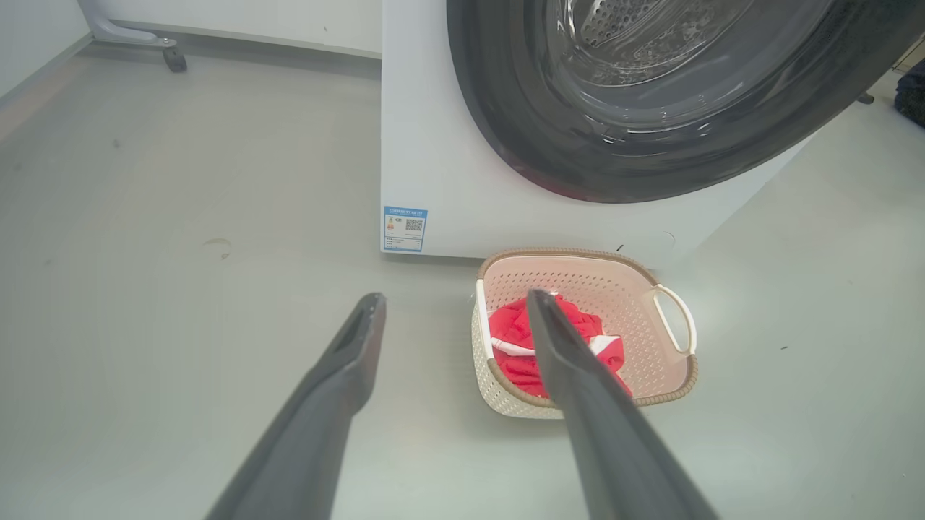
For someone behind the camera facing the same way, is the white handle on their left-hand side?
no
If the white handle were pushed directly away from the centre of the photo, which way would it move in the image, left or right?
right
